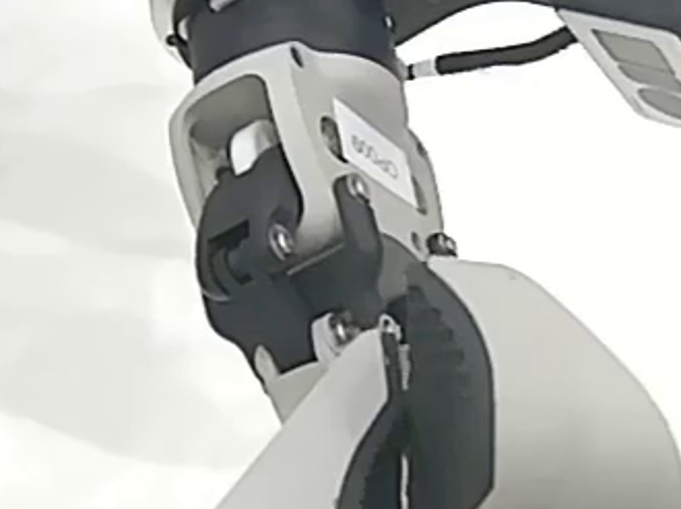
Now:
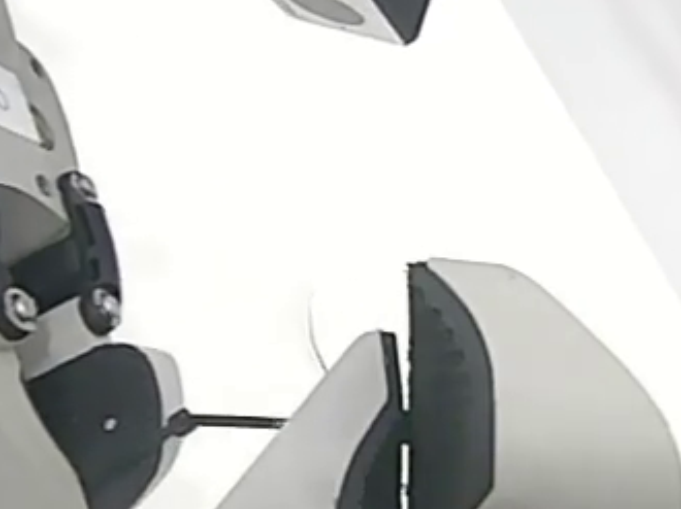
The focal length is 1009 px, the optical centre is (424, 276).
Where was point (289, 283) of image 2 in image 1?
hidden
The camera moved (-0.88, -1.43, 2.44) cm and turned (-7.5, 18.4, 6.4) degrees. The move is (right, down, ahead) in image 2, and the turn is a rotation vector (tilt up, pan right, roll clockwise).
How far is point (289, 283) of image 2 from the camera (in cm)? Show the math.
In image 1: hidden, so can't triangulate
Depth by eye ≈ 47.6 cm
